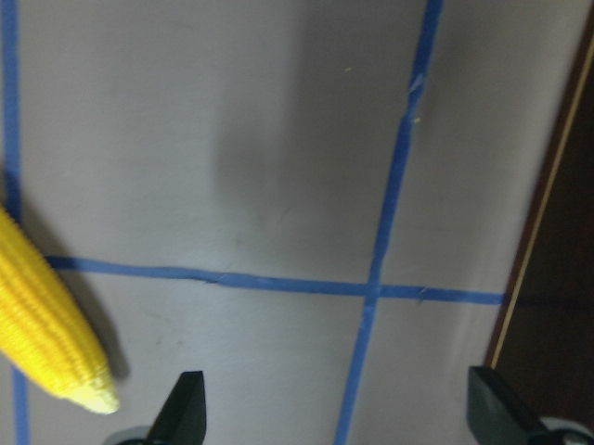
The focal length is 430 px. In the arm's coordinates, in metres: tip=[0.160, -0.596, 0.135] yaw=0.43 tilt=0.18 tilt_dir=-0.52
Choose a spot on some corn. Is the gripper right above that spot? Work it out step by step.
Corn: at (48, 338)
Where the gripper would land: (296, 254)
Gap right in the image ≈ -0.152 m
Gap up in the image ≈ -0.030 m
Image right, in the arm's axes = (cos(yaw), sin(yaw)) = (cos(0.43), sin(0.43)) = (0.909, 0.417)
Image up, in the arm's axes = (-sin(yaw), cos(yaw)) = (-0.417, 0.909)
Move = gap right × image right + gap up × image up = -0.152 × (0.909, 0.417) + (-0.030) × (-0.417, 0.909) = (-0.126, -0.091) m
Goal = tip + move = (0.160, -0.596) + (-0.126, -0.091) = (0.034, -0.687) m
Distance to move = √((-0.126)² + (-0.091)²) = 0.155 m
Lined up (within 0.02 m)? 0.155 ≥ 0.02, so no
